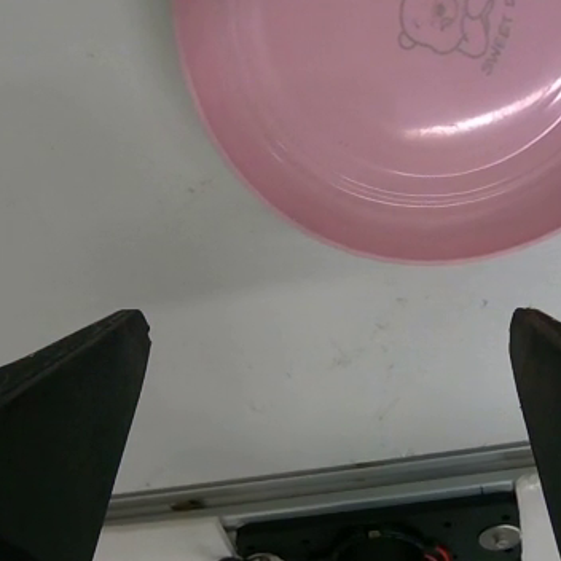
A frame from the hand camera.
### Forward gap along the gripper's axis between gripper tips and the pink plate at pixel (437,54)?
A: 133 mm
B: 220 mm
A

### Is the pink plate at pixel (437,54) right of the gripper or left of it?
A: left
B: right
B

